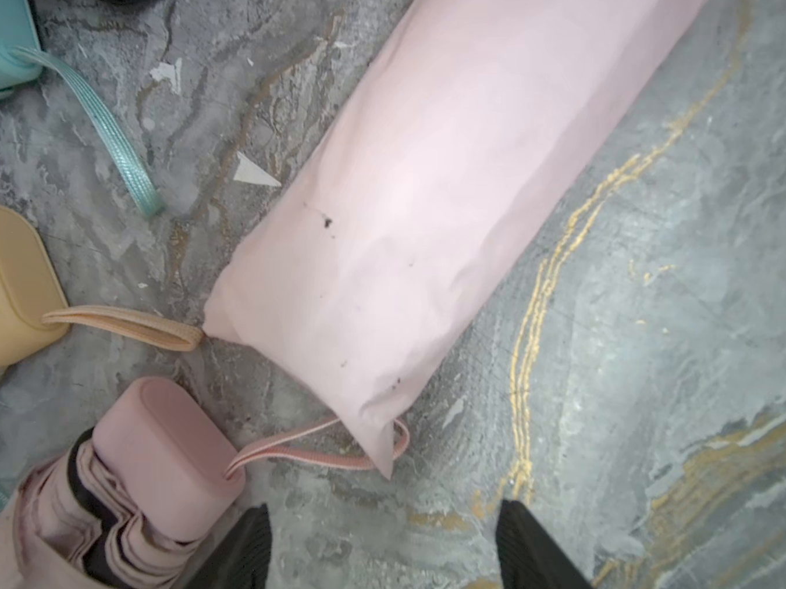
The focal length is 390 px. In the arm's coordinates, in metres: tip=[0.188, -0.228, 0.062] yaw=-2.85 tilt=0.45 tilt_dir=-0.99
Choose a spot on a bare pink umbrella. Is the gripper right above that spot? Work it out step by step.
Bare pink umbrella: pixel (108, 515)
Spot straight below the gripper: (402, 440)
Error right in the picture: about -0.095 m
Error up in the picture: about -0.017 m
Picture right, in the arm's axes = (cos(yaw), sin(yaw)) = (cos(-2.85), sin(-2.85)) = (-0.958, -0.287)
Picture up, in the arm's axes = (-sin(yaw), cos(yaw)) = (0.287, -0.958)
Move = error right * picture right + error up * picture up = -0.095 * (-0.958, -0.287) + (-0.017) * (0.287, -0.958) = (0.086, 0.044) m
Target = tip + move = (0.188, -0.228) + (0.086, 0.044) = (0.274, -0.184) m
Distance to move = sqrt(0.086^2 + 0.044^2) = 0.097 m
Lined up (within 0.02 m)? 0.097 >= 0.02, so no
